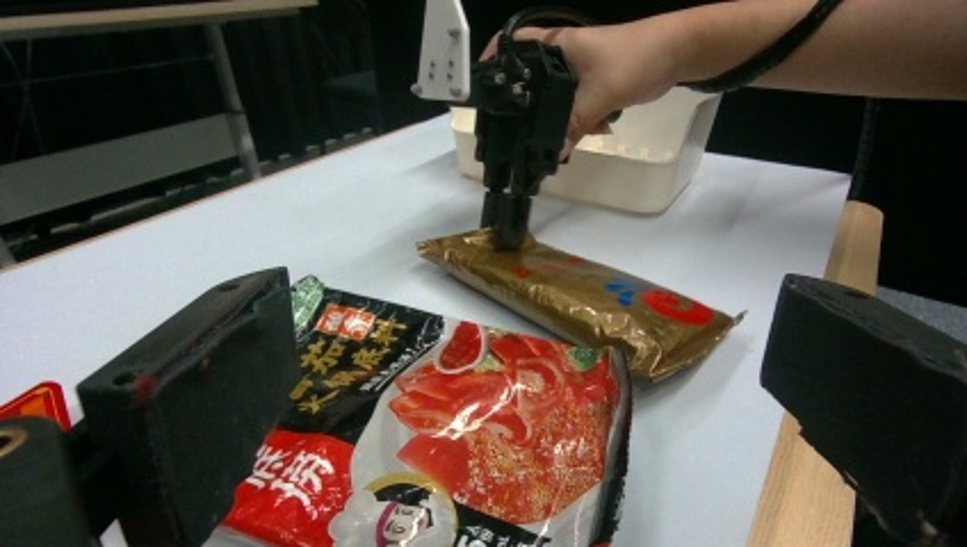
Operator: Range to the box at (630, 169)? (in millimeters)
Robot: About 404 millimeters.
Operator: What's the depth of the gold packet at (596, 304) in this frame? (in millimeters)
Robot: 277 millimeters from the camera.
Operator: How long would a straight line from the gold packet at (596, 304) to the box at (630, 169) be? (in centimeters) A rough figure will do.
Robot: 17 centimeters
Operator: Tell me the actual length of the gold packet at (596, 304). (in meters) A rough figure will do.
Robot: I'd say 0.20 meters.
